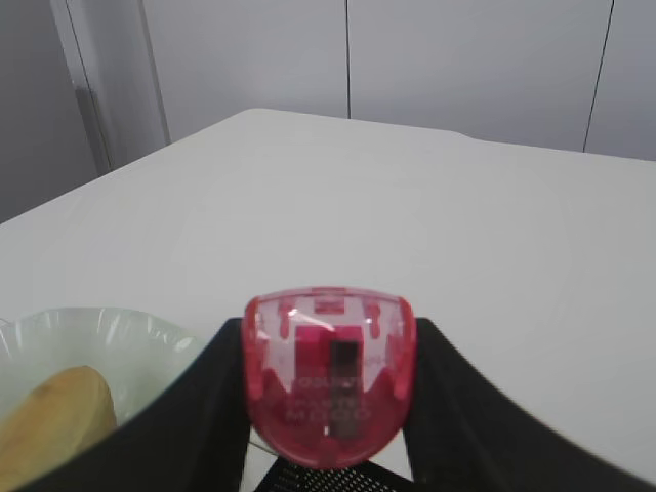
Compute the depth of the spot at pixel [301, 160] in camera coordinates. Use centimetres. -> around 75.8cm
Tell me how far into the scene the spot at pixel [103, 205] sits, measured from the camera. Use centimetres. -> around 66.4cm
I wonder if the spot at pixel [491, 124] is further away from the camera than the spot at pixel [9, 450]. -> yep
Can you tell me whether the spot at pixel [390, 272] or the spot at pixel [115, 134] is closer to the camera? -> the spot at pixel [390, 272]
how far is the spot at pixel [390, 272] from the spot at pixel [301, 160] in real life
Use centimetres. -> around 32.4cm
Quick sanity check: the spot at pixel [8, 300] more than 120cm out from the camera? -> nope
